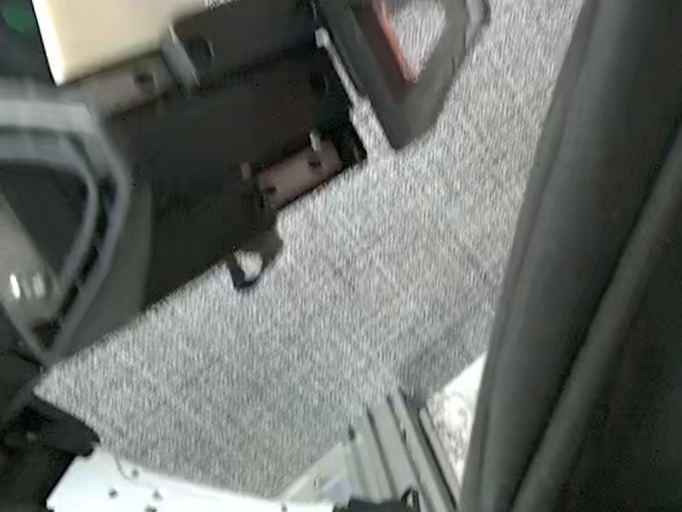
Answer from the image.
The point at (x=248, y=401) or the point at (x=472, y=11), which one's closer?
the point at (x=472, y=11)
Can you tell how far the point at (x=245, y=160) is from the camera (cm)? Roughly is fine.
21 cm
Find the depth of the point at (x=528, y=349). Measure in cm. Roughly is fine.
8 cm
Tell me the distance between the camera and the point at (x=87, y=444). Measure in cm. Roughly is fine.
49 cm
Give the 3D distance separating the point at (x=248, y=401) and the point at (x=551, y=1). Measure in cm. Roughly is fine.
56 cm
